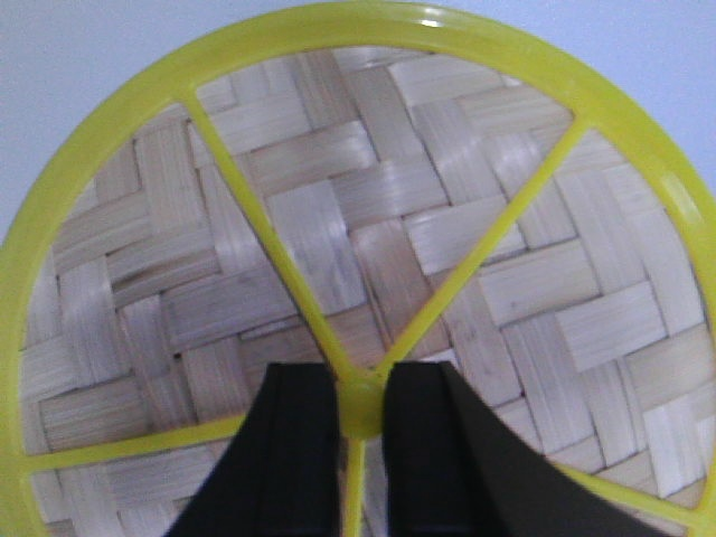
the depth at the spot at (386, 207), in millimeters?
Around 131 millimeters.
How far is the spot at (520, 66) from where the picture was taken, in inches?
Around 5.8 inches.
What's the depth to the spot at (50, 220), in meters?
Around 0.138 meters.
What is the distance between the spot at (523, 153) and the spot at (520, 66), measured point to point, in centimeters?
Around 2.4 centimeters.
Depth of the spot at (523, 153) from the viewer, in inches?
Around 5.6 inches.
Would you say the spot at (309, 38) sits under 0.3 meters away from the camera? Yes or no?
Yes.
